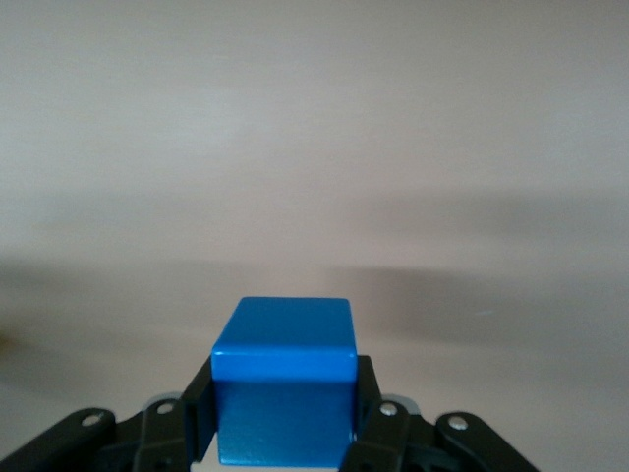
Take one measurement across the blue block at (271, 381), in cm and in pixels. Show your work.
True size ≈ 5.0 cm
Opposite edges: (215, 380), (355, 383)
Size in pixels = sqrt((355 - 215)^2 + (383 - 380)^2) = 140 px
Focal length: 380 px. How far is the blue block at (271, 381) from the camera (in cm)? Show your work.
Depth = focal length * true size / size in pixels = 380 * 5.0 / 140 = 13.6 cm
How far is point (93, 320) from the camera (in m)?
0.34
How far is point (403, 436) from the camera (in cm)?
10.3
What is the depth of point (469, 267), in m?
0.29
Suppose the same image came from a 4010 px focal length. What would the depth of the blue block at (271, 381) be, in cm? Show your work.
Depth = focal length * true size / size in pixels = 4010 * 5.0 / 140 = 143.2 cm
